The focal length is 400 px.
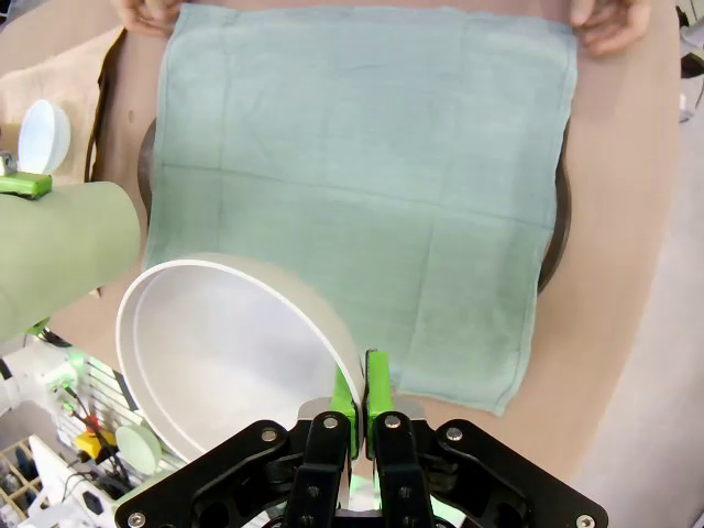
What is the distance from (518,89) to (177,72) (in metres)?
0.340

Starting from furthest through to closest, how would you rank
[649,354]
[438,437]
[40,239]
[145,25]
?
[649,354] > [145,25] > [40,239] > [438,437]

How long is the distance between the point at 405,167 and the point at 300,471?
28.5 cm

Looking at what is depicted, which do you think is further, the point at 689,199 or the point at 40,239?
the point at 689,199

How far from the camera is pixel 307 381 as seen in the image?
0.166 meters

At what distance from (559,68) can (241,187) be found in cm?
31.1

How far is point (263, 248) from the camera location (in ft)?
1.267

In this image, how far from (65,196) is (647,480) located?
1.844m

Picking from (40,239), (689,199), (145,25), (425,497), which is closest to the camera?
(425,497)

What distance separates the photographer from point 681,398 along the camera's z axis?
105.7 centimetres

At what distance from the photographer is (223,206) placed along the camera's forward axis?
1.282 ft

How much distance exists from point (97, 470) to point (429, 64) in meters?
1.066

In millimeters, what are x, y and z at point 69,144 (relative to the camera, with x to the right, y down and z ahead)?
(-402, -178, 437)

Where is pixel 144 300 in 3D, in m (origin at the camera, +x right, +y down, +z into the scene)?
(-0.089, 0.012, 0.151)

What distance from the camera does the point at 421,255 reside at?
34.3cm

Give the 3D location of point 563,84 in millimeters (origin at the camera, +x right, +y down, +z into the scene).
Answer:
(164, -149, 264)

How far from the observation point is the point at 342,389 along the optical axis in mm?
124

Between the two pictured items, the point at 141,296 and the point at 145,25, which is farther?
the point at 145,25

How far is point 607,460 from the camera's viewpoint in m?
1.175

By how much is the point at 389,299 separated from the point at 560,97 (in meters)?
0.229

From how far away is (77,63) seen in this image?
413 mm

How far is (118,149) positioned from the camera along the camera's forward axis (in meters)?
0.428

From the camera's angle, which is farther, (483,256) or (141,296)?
(483,256)
